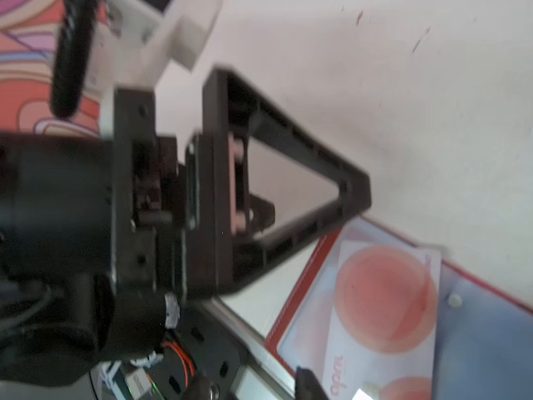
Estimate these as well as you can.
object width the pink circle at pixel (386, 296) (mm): 53
